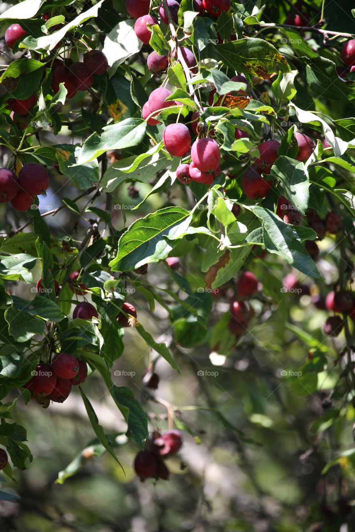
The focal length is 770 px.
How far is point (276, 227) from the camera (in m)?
0.54
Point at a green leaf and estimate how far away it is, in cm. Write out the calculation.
Position in the image: (150, 239)
Edges: (112, 269), (185, 210)
Size in pixels = √((185 - 112)² + (269 - 210)²) = 94 px
True size ≈ 6.9 cm
Distance = focal length · true size / size in pixels = 770 · 6.9 / 94 = 56.5 cm
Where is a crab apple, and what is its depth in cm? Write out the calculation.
Position in the image: (254, 183)
Edges: (248, 168), (260, 197)
Size in pixels = √((260 - 248)² + (197 - 168)²) = 31 px
True size ≈ 2.5 cm
Distance = focal length · true size / size in pixels = 770 · 2.5 / 31 = 62.1 cm
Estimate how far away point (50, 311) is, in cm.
59.4
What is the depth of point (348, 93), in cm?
64.8
